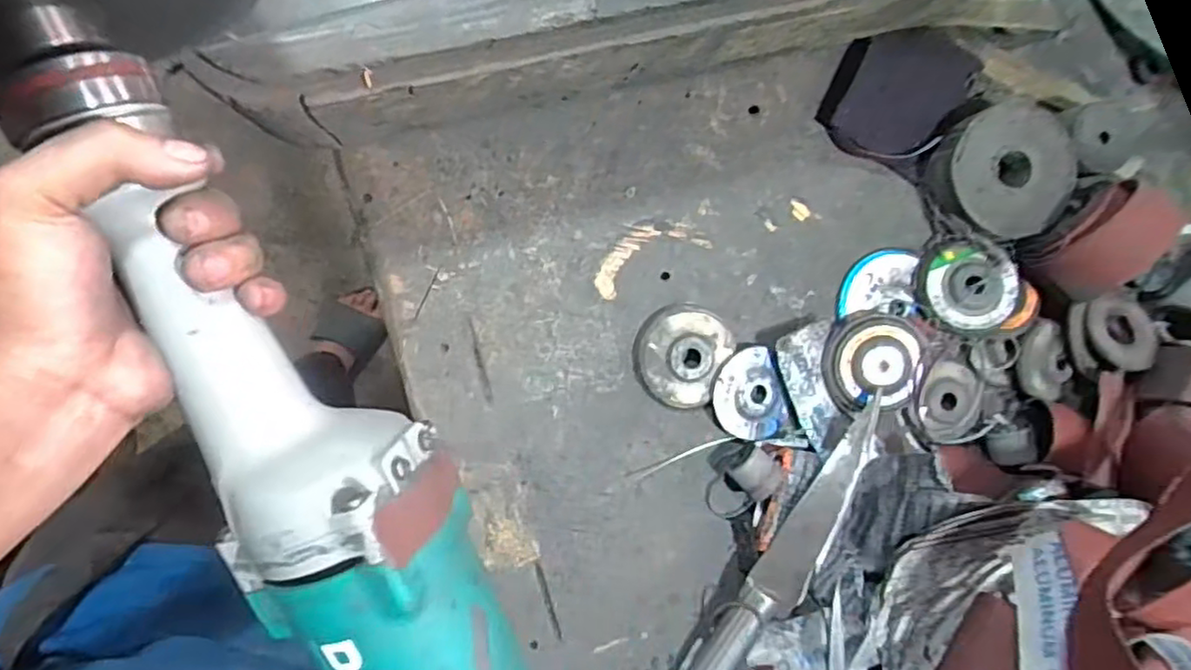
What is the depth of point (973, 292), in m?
0.552
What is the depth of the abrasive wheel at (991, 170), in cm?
55.0
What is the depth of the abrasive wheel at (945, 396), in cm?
57.3
